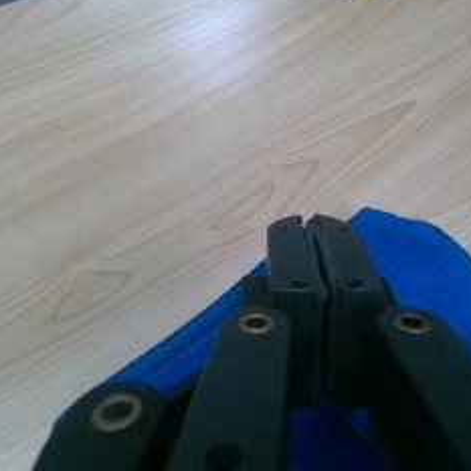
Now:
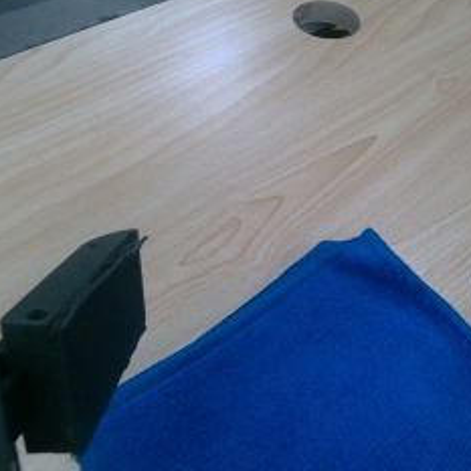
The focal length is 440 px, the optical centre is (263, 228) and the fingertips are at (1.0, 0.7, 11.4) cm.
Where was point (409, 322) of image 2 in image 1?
[468, 287]
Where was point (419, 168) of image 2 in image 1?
[460, 137]
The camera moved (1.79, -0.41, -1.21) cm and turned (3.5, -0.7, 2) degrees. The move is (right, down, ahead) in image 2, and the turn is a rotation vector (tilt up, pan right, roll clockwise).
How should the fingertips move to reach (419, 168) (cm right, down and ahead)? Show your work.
In image 1: (460, 137)
Lens distortion: small
Corrected for the turn = (460, 137) rotated by (-3.5, 0.7, -2) degrees = (461, 157)
Disparity in x = 461 - 419 = 42 px
Pixels from centre = 461 - 263 = 198 px
Depth = (focal length * move right - pixels from centre * move ahead) / disparity = (440 * 1.79 - 198 * (-1.21)) / 42 = (787.6 - (-239.58)) / 42 = 1027.18 / 42 = 24.5 cm
Right of the camera = (x - centre x) * depth / focal length = (419 - 263) * 24.5 / 440 = 8.7 cm
Down from the camera = (y - centre y) * depth / focal length = (168 - 228) * 24.5 / 440 = -3.3 cm
Offset = (right, down, depth) - fingertips = (8.7, -3.3, 24.5) - (1.0, 0.7, 11.4) = (7.7, -4.0, 13.1) cm
Would closing now pinch that exact spot? no
